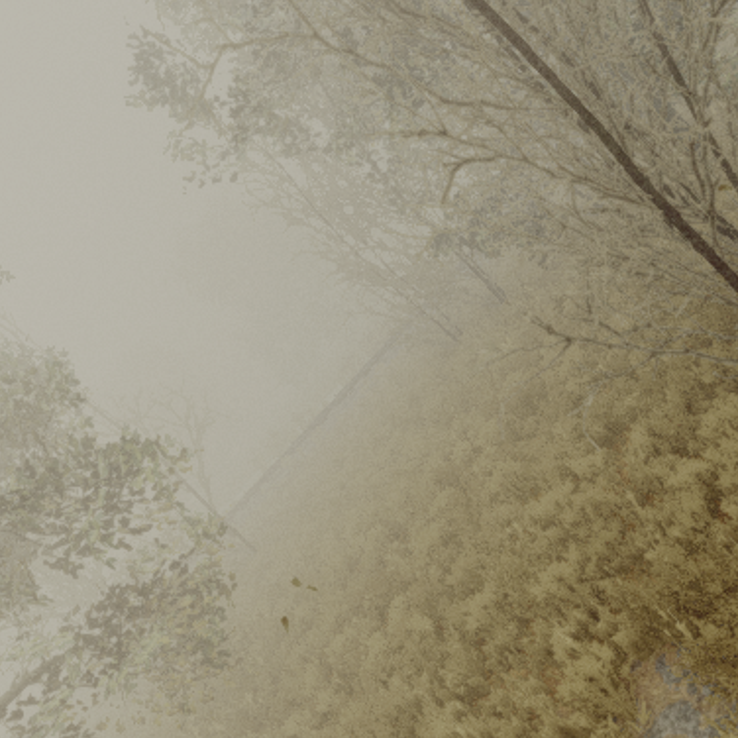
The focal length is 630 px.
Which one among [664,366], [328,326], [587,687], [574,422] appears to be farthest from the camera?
[328,326]

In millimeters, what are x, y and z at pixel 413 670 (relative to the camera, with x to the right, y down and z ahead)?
(542, 3882, 8466)

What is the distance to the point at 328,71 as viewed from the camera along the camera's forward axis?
47.7ft

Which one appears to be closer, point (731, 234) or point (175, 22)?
point (731, 234)

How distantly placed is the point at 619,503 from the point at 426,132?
485 cm

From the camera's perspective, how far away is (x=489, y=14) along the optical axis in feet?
17.9

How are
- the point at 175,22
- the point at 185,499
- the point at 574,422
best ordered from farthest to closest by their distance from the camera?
the point at 185,499
the point at 175,22
the point at 574,422

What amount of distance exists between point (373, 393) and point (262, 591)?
32.2ft

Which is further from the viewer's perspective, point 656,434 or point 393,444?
point 393,444

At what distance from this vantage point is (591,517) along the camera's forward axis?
729 cm

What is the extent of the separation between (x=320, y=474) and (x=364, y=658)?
13.4 m

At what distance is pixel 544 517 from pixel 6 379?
8046 millimetres

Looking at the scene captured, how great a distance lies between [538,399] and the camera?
476 inches

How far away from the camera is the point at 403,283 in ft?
65.9

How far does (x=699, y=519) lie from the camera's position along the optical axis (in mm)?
6179

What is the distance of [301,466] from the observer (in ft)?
90.3

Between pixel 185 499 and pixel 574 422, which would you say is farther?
pixel 185 499

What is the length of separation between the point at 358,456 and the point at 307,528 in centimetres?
305

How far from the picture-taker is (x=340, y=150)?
13.9m

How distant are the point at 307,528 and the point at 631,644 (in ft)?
43.3

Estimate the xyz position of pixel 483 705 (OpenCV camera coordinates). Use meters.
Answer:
(1.17, 3.47, 6.83)
